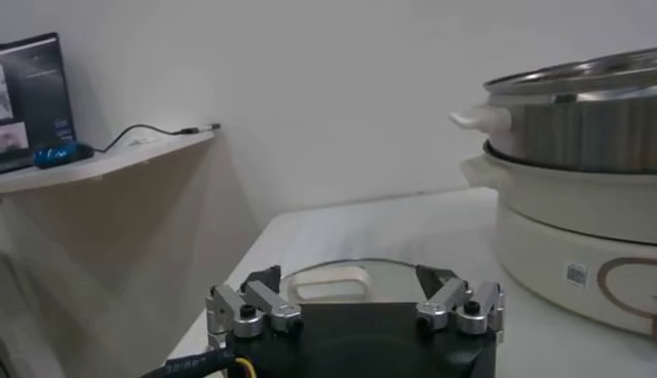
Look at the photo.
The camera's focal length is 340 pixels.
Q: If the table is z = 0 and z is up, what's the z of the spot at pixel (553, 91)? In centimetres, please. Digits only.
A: 20.9
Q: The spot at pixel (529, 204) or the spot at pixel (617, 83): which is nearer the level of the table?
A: spot at pixel (529, 204)
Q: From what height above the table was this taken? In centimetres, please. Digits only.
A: 24.0
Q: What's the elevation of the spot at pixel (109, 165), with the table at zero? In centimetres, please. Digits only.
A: 19.6
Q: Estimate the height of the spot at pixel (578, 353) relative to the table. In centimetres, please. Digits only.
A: 0.0
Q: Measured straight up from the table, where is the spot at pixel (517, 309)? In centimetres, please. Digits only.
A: 0.0
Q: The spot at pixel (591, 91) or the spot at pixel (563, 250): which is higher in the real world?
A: spot at pixel (591, 91)
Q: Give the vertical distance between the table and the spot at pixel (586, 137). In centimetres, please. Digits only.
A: 17.3
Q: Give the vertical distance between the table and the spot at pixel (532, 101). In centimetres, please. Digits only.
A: 20.2
